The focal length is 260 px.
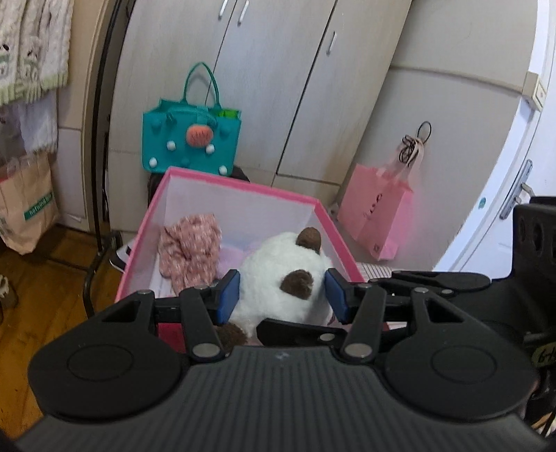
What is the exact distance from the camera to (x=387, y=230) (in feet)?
2.641

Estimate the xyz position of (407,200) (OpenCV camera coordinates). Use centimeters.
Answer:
(40.5, -4.4, 76.4)

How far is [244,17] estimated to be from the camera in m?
0.701

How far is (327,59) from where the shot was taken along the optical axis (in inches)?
34.33

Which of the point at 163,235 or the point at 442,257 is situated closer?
the point at 163,235

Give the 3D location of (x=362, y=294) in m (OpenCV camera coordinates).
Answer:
(0.037, 0.036, 0.109)

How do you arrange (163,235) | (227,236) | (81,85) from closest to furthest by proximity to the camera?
(163,235) < (227,236) < (81,85)

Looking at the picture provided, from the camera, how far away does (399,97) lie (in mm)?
940

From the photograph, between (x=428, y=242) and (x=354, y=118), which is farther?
(x=354, y=118)

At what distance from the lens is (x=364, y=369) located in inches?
1.96

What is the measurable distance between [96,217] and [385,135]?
1.168 m

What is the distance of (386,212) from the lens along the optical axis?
32.54 inches

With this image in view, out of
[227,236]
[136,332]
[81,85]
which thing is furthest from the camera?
[81,85]

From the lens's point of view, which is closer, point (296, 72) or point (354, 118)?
point (296, 72)

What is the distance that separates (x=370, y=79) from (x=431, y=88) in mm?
287

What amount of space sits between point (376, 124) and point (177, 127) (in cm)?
84.1

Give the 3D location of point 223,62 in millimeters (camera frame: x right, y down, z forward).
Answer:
(-199, -527, 779)

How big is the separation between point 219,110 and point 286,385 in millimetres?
892

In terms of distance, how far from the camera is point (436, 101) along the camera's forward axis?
0.743 m

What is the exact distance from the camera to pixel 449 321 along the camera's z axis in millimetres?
71

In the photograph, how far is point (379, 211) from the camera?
858 millimetres

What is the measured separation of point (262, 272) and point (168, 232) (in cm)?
20.4

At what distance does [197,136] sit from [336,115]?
0.607 metres
